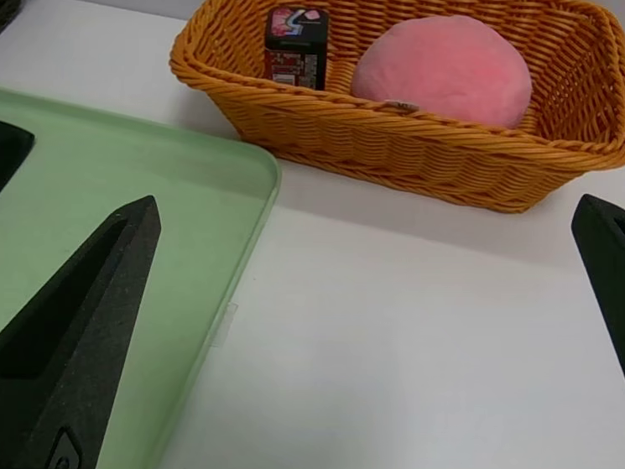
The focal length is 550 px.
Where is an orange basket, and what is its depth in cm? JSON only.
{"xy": [464, 163], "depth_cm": 34.3}
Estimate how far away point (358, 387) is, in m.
0.299
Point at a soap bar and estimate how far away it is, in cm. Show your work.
Position in the image: (296, 28)
Edge pixels: (265, 46), (327, 49)
Apparent span = √((327 - 265)² + (49 - 46)²) = 62 px
Real span ≈ 3.9 cm
Distance = focal length × real span / apparent span = 550 × 3.9 / 62 = 34.6 cm
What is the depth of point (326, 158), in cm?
39.1
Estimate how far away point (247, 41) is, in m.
0.432
